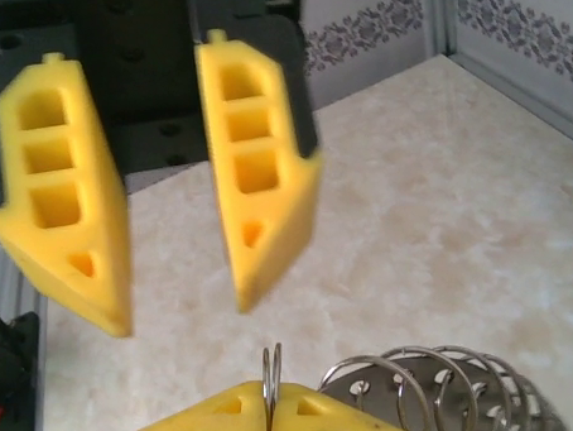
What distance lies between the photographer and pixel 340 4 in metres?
0.775

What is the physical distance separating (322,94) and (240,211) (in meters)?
0.773

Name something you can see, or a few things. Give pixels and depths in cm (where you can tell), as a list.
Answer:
- table (496, 204): 58.1 cm
- keyring (458, 407)

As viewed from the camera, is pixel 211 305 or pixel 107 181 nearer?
pixel 107 181

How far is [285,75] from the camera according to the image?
123mm

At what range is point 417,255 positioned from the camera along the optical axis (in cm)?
56.1

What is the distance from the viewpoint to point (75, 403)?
541mm

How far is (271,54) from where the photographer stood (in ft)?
0.410

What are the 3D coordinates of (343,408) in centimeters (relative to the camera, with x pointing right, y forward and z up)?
(0.9, 7.9, -3.1)

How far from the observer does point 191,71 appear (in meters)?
0.152

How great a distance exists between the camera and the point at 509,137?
0.654 metres

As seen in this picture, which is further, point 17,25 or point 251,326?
point 251,326

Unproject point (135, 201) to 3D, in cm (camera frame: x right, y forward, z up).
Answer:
(-23.8, 77.7, 2.2)

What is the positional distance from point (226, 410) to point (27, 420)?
56.6 centimetres

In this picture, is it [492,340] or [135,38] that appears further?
[492,340]

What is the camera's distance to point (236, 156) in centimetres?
11.4

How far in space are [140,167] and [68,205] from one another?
0.203ft

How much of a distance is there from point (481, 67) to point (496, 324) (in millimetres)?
469
